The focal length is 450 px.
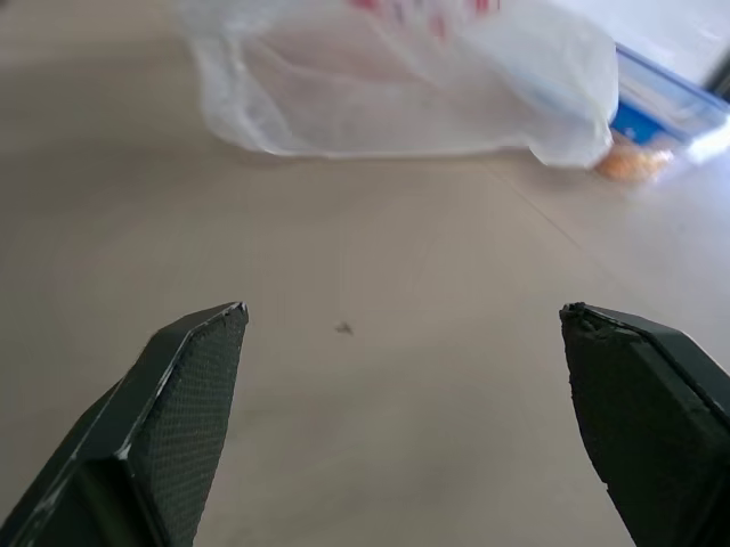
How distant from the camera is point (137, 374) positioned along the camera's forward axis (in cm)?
6.8

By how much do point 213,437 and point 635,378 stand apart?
0.073m

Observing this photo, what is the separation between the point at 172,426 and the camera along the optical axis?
0.215 feet

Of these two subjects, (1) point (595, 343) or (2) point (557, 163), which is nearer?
(1) point (595, 343)

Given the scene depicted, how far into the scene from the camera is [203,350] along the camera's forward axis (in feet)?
0.255

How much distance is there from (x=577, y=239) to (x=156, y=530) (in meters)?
0.355

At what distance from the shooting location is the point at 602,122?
0.357 m

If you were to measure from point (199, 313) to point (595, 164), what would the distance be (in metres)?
0.451

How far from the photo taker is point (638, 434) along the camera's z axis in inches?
2.82

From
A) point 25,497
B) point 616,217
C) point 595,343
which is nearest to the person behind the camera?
point 25,497

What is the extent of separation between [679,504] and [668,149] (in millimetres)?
418

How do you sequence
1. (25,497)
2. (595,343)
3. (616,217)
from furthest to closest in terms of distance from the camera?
(616,217)
(595,343)
(25,497)

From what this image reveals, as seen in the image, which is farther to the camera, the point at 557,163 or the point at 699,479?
the point at 557,163

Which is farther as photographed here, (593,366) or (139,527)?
(593,366)

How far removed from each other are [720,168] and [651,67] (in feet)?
0.439

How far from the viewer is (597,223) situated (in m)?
0.371

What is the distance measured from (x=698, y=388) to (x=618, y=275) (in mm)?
300

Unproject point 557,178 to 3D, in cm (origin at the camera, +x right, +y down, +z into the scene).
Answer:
(18.0, -8.6, 40.6)

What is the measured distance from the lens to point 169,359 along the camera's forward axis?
0.070 m

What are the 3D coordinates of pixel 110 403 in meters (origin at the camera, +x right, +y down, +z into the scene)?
(-0.035, 0.019, 0.063)

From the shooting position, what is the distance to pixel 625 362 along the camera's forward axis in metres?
0.075

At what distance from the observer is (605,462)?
8.1 cm

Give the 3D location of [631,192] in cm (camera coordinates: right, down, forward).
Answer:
(25.6, -7.6, 41.8)
